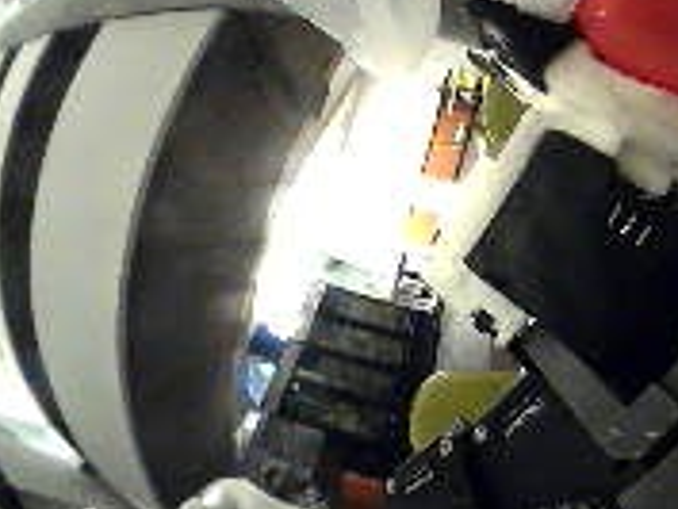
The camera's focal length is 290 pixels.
Which has more distance from the camera: point (300, 55) or point (189, 44)?
a: point (300, 55)
b: point (189, 44)
a: point (300, 55)
What distance is there between point (189, 44) and point (369, 223)?
a: 46 feet
b: 12 feet
c: 23 feet
b: 12 feet
Which sits closer to the camera, point (300, 128) or point (423, 147), in this frame?
a: point (423, 147)
b: point (300, 128)
b: point (300, 128)
Give the depth of point (335, 354) relative to the camera.
a: 22 feet
b: 13 feet
b: 13 feet
If I'm looking through this camera, how far away is point (369, 223)?
a: 7 feet
b: 15 feet
c: 31 feet
b: 15 feet
